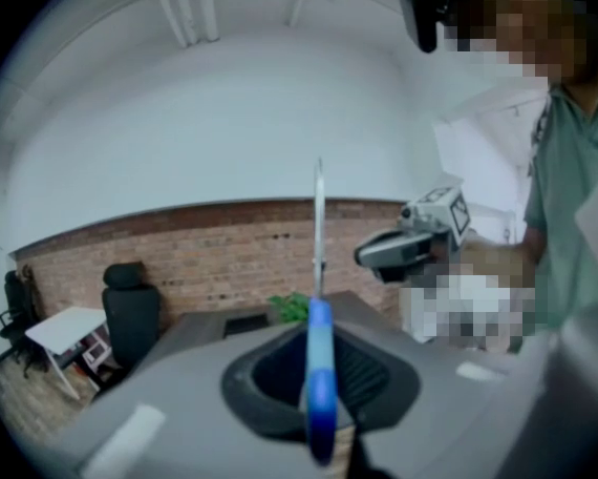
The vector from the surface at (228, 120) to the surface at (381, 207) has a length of 1.16 m.
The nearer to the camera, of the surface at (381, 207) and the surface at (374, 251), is the surface at (374, 251).
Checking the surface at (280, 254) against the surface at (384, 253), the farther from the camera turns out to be the surface at (280, 254).
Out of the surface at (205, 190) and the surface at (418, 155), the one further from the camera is the surface at (418, 155).
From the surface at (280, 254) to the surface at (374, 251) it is 0.83 m.
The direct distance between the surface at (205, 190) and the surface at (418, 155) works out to 1.46 m.
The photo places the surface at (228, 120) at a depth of 0.73 m.
